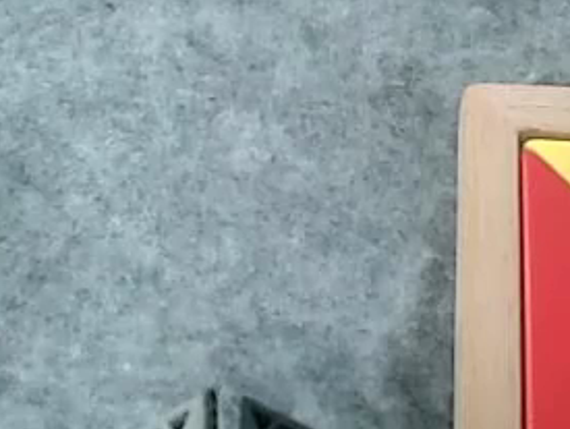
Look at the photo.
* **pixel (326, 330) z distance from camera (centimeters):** 16.1
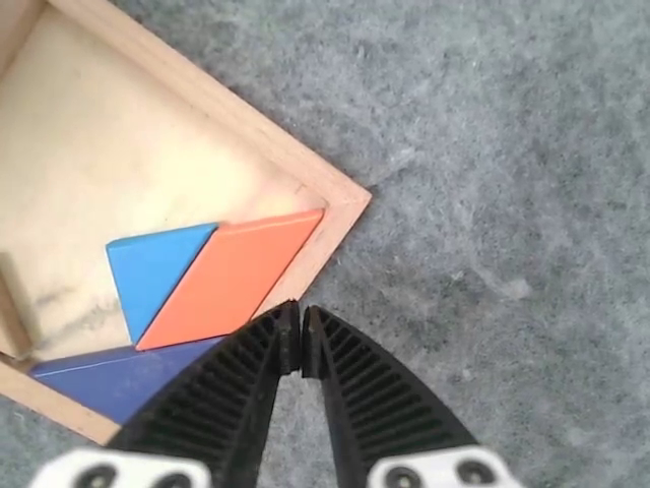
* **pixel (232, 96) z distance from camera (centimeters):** 14.5
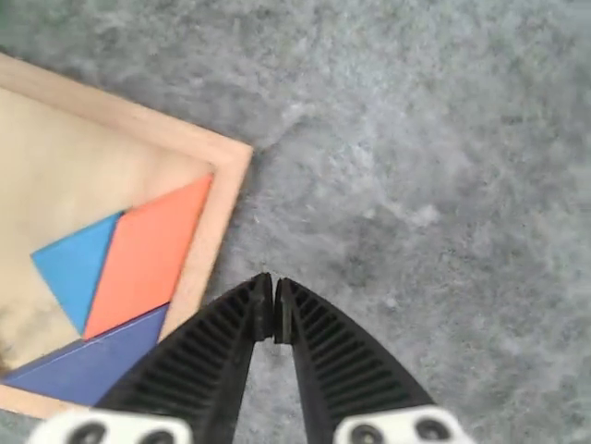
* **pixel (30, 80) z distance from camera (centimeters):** 14.1
